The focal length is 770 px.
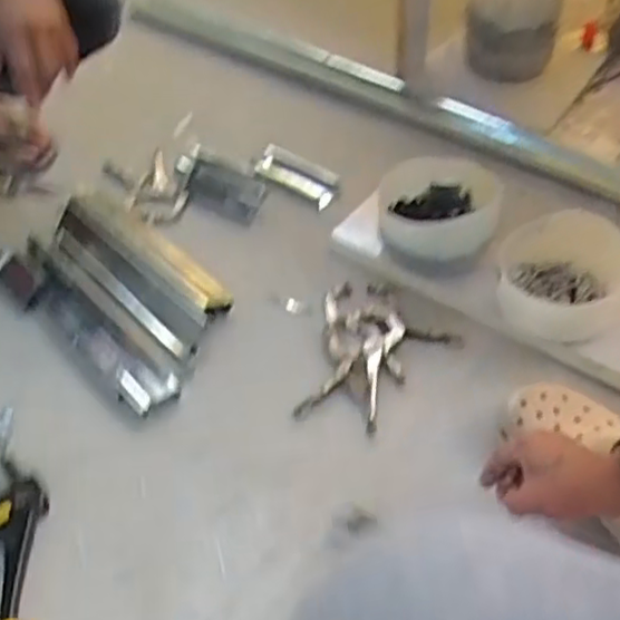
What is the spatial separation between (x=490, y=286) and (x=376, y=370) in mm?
182

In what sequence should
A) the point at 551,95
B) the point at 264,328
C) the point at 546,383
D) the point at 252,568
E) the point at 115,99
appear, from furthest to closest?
the point at 551,95
the point at 115,99
the point at 264,328
the point at 546,383
the point at 252,568

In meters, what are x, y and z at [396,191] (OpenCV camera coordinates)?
(0.109, -0.150, 0.972)

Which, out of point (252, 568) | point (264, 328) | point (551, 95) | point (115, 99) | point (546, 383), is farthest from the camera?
point (551, 95)

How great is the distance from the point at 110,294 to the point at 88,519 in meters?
0.304

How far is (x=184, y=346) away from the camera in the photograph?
919mm

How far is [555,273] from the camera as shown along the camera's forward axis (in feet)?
3.034

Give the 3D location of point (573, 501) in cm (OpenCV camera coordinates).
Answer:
(20.5, 14.8, 59.8)

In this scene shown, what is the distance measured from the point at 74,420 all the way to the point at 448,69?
34.94 inches

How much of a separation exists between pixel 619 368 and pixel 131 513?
22.33 inches

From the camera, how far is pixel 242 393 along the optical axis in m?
0.870

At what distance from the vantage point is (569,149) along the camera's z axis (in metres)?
1.103

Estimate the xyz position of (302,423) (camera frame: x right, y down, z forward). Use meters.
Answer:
(-0.008, 0.124, 0.850)

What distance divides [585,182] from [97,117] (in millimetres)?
679

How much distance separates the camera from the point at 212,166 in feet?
3.849

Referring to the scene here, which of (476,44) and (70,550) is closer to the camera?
(70,550)

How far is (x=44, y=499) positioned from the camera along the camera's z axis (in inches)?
31.75

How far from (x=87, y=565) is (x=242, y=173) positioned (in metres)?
0.636

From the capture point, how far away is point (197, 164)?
3.805 feet

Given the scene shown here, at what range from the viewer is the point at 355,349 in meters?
0.891

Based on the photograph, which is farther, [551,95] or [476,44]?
[551,95]

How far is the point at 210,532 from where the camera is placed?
76.2 cm

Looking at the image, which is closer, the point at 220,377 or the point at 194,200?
the point at 220,377
